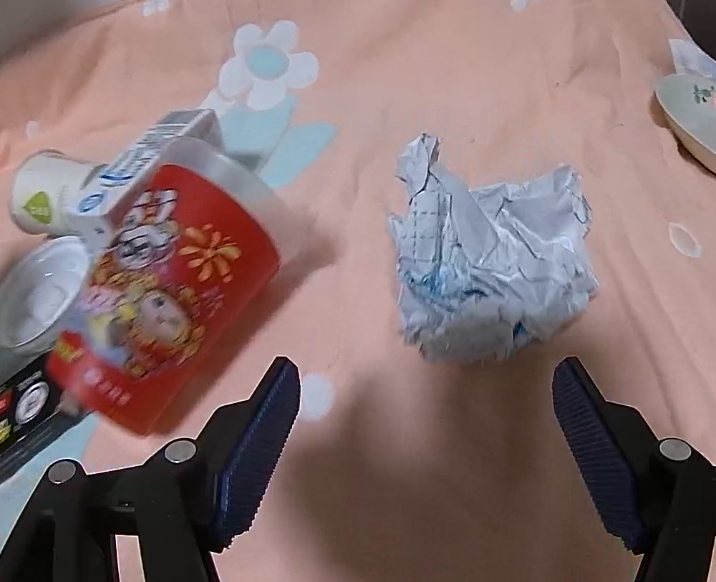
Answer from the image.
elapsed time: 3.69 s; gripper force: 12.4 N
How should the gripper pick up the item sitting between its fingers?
Close the fingers gently on both sides, since it is light and squashes easily.
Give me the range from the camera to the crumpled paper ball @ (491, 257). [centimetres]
17.3cm
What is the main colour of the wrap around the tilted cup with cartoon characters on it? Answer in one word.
Red
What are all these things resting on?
They are on a peach-coloured fabric with a white and pale blue flower pattern.
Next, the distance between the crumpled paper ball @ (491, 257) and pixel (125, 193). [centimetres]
17.9cm
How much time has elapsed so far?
3.69 seconds
